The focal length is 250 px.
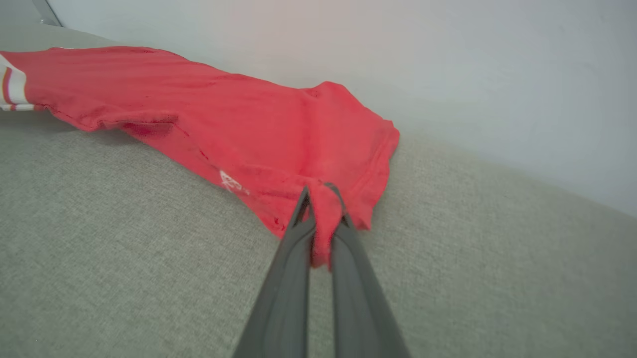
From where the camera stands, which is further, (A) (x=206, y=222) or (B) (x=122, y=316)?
(A) (x=206, y=222)

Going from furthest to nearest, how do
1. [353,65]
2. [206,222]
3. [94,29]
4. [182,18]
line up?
[94,29]
[182,18]
[353,65]
[206,222]

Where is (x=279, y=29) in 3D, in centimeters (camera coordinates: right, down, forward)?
(-6.3, -24.7, 40.3)

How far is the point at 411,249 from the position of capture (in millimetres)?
166

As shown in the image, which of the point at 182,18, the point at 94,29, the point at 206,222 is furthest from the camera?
the point at 94,29

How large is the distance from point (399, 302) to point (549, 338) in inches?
3.74

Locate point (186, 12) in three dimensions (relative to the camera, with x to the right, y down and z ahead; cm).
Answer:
(-25.2, -31.8, 45.9)

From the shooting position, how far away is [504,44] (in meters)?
0.296

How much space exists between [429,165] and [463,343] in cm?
14.7

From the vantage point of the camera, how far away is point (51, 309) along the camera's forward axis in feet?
0.393

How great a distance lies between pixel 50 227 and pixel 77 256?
0.111ft

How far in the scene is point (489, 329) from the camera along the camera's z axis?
139 mm

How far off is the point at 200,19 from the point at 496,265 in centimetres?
57.9

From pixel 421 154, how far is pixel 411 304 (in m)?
0.149

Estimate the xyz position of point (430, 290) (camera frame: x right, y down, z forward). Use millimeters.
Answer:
(70, 71, 150)

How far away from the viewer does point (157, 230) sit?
154 millimetres

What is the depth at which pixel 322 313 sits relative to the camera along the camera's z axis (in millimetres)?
134

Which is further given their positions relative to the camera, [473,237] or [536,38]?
[536,38]

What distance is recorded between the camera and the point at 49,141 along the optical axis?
19.2cm

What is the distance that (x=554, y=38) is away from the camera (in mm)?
270

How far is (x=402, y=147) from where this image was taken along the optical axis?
248 mm

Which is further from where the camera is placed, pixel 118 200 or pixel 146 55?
pixel 146 55

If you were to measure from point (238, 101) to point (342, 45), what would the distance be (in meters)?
0.235
